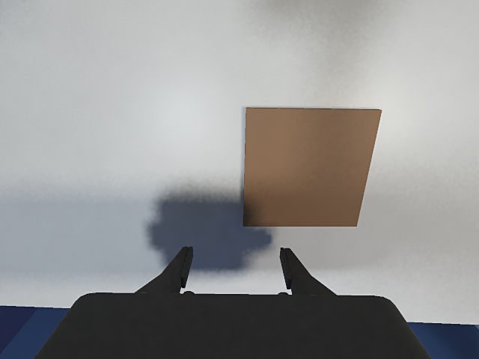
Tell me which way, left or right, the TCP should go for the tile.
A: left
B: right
B: right
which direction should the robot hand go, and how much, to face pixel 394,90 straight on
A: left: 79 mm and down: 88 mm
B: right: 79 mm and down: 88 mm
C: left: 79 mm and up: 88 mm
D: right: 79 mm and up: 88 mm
D: right: 79 mm and up: 88 mm
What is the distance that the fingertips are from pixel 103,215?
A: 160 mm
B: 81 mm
B: 81 mm
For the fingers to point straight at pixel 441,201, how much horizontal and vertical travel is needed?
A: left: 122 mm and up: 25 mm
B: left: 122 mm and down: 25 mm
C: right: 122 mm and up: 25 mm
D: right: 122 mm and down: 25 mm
C: right: 122 mm and up: 25 mm
